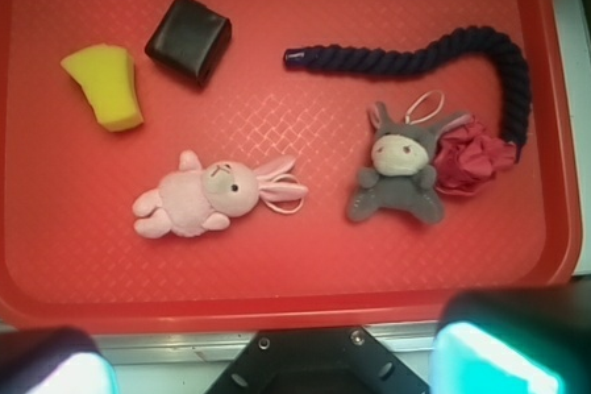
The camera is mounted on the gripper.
Prompt: If I flick the pink plush sideways toward whichever left-or-right border of the image is farthest, does it go left or right?
Response: right

Prompt: When the yellow sponge and the pink plush are slid together sideways, which edge of the yellow sponge makes contact, right or left?
Response: right

Prompt: To slide the yellow sponge away from the centre of the photo, which side of it should I push, left or right?
Response: right

